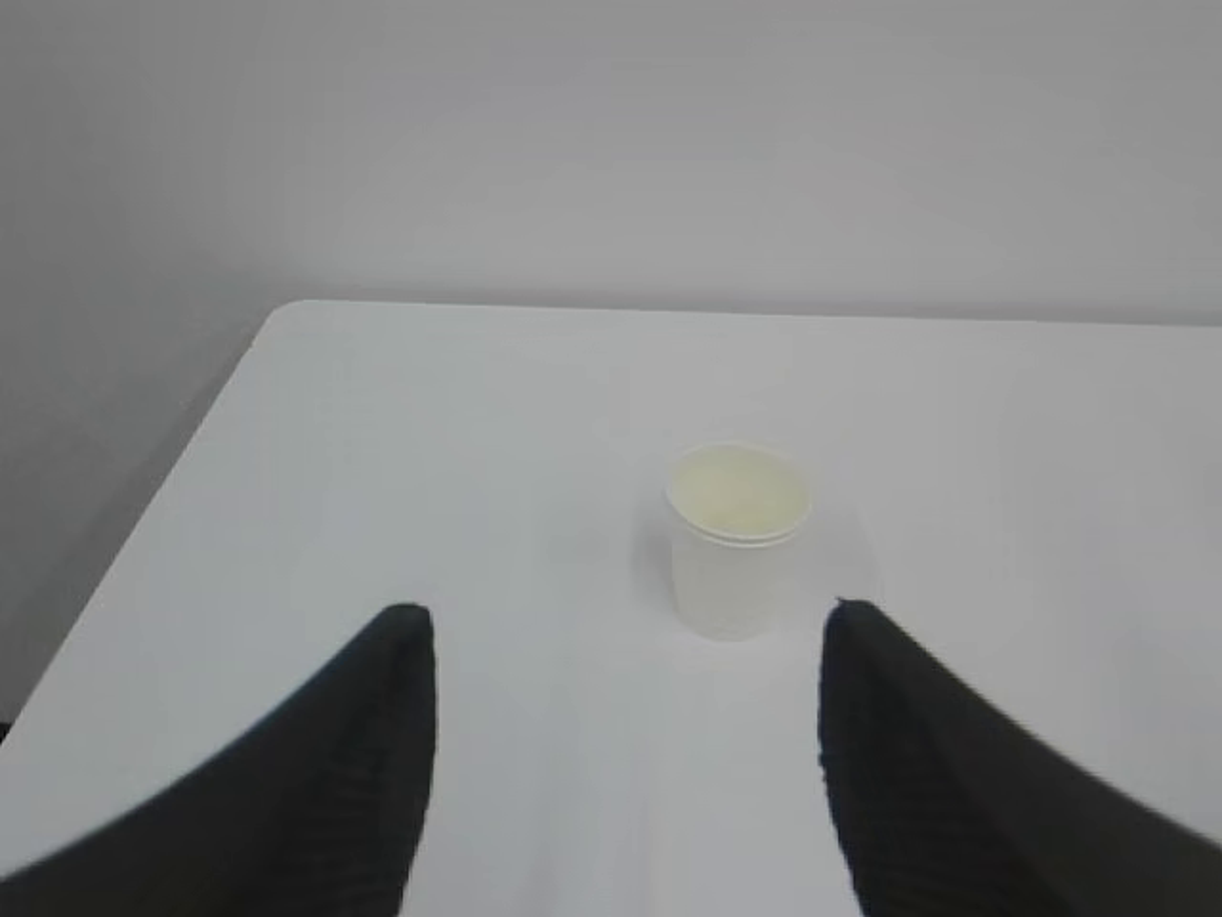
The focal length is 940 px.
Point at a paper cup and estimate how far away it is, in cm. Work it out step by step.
Location: (736, 495)
Opposite edges: (738, 444), (738, 639)
Apparent size = 639 - 444 = 195 px
True size: about 10.1 cm
Depth = focal length * true size / apparent size = 940 * 10.1 / 195 = 48.7 cm
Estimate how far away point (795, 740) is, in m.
0.447
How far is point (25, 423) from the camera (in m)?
0.851
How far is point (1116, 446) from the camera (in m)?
0.626
